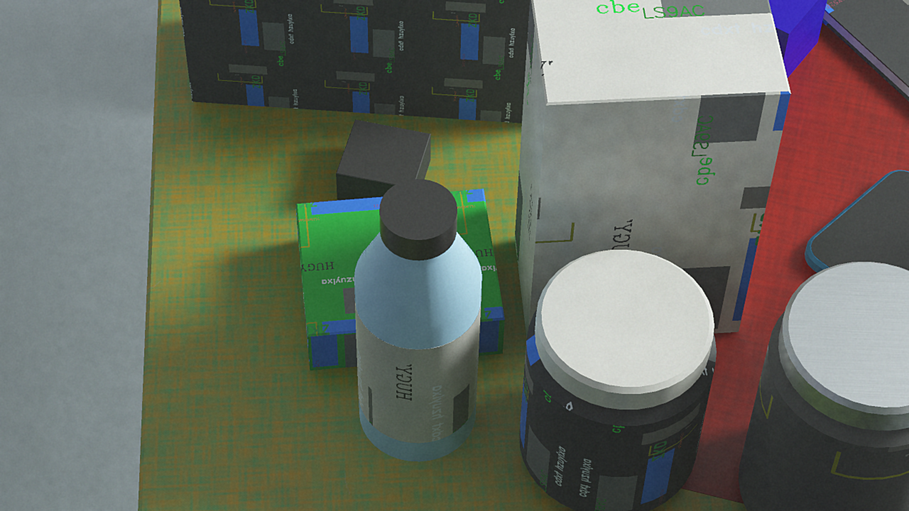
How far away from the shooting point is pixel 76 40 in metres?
1.92

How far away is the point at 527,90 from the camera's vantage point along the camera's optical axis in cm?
86.2

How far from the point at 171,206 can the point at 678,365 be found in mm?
285

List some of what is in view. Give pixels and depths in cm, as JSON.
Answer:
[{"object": "box", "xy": [649, 139], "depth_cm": 81.4}, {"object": "block", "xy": [380, 160], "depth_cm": 95.9}]

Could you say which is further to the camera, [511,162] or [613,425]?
[511,162]

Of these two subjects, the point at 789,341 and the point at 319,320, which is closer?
the point at 789,341

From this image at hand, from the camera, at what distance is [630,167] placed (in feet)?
2.71

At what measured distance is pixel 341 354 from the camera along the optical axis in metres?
0.90

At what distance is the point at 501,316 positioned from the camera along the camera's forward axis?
2.940 feet

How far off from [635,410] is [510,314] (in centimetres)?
14.0

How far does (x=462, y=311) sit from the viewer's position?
0.81 meters

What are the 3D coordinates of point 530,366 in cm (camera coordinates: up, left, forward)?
(-4.5, -3.0, 82.2)

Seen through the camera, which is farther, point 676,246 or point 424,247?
point 676,246

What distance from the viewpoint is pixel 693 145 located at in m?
0.82

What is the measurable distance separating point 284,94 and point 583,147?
229 mm

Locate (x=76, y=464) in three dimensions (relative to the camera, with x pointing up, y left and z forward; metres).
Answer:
(-0.167, 0.302, 1.637)

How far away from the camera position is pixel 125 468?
163.6 centimetres

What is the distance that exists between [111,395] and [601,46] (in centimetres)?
95.2
